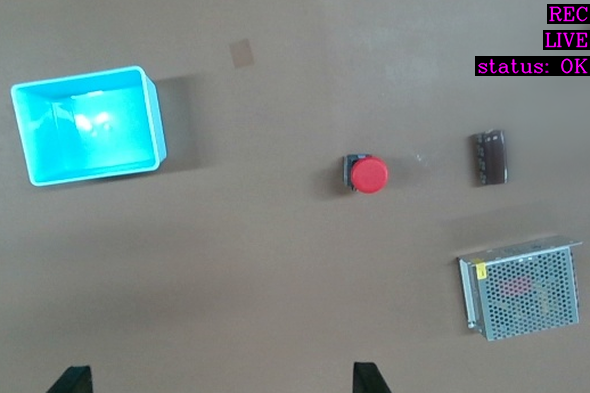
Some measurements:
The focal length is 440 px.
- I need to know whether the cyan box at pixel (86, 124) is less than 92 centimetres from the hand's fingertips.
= yes
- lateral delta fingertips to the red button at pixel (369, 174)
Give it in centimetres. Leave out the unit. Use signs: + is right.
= +13.0
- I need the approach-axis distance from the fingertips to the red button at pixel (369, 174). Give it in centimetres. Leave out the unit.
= 29.9
